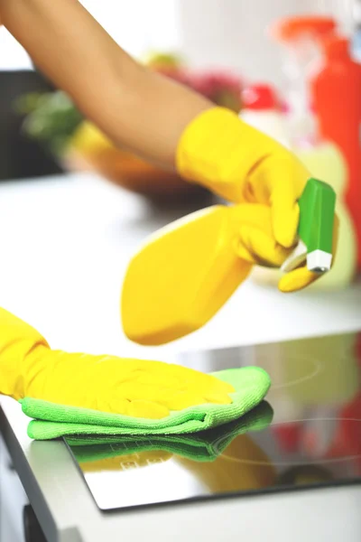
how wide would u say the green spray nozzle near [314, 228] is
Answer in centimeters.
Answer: 3
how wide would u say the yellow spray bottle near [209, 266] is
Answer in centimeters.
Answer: 8
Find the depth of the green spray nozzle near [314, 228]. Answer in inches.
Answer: 44
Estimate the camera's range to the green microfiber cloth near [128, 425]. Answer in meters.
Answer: 1.05
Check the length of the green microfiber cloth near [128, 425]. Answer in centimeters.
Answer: 19
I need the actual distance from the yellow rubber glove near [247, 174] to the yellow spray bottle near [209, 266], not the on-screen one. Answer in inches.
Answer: 4
